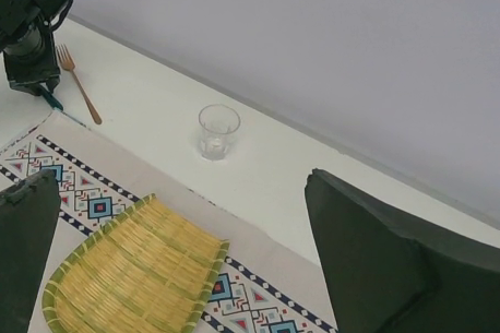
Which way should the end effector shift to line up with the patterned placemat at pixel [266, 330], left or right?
Right
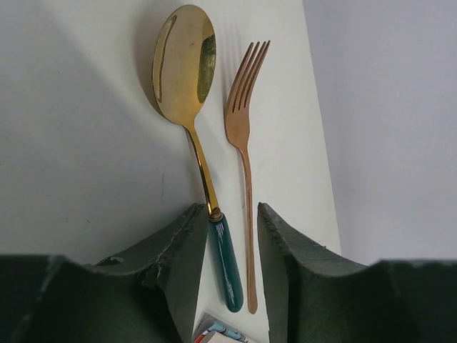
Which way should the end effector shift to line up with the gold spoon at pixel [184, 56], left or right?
Left
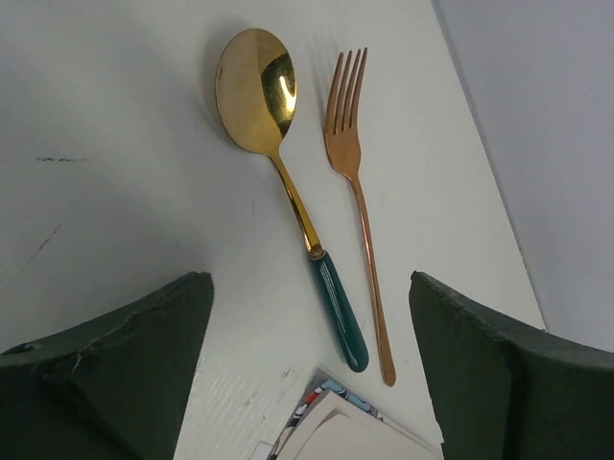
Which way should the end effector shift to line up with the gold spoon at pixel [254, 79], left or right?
Left
